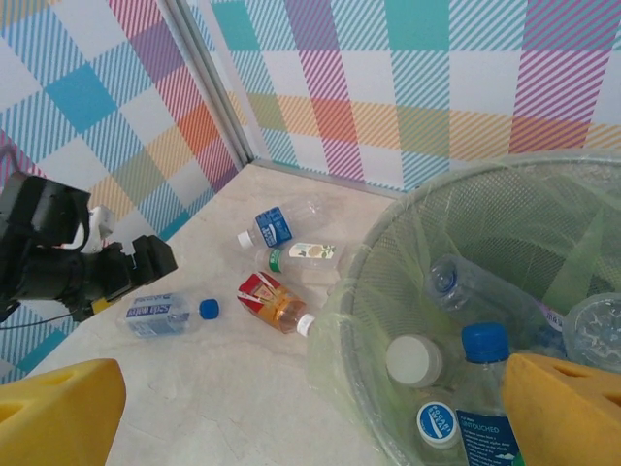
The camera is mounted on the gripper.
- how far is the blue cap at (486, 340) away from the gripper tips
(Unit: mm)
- ~222 mm.
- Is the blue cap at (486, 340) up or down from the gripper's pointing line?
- Down.
